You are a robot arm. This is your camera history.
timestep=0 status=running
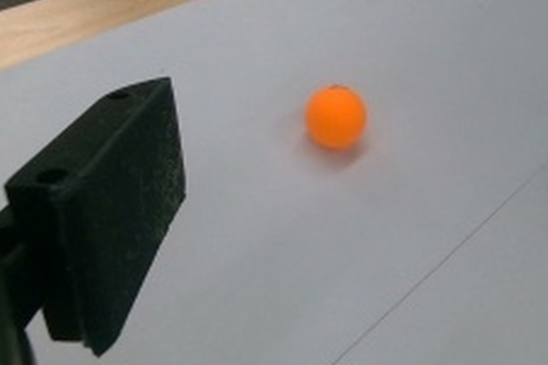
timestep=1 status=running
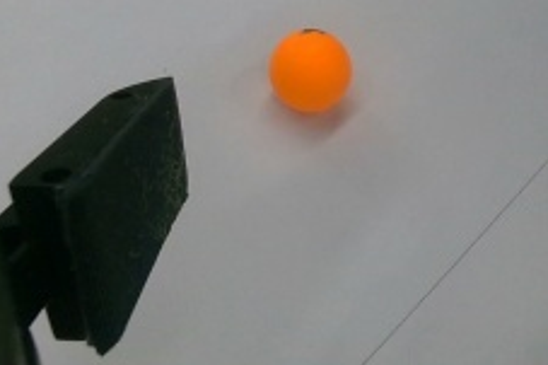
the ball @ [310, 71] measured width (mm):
40
